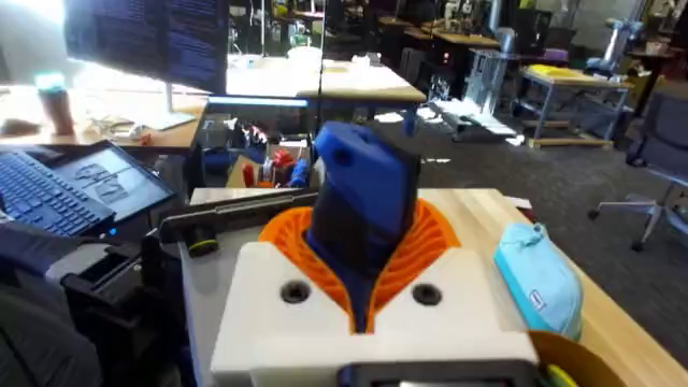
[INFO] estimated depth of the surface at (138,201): 89 centimetres
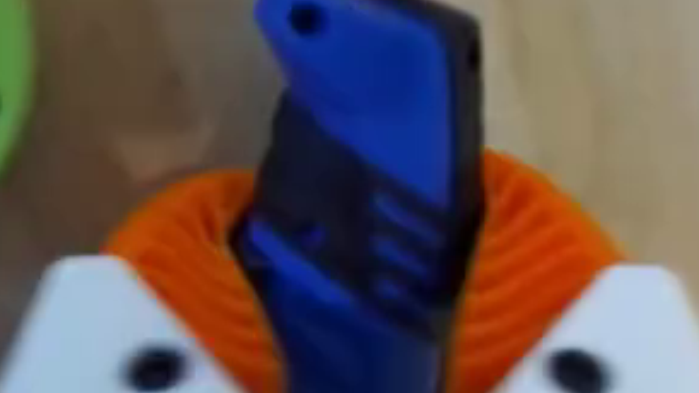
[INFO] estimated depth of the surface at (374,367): 17 centimetres
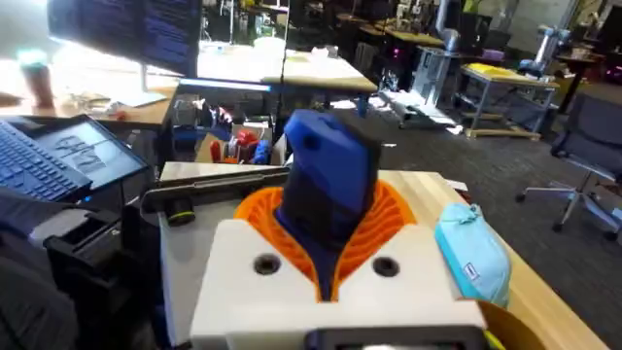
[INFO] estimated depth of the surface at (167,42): 135 centimetres
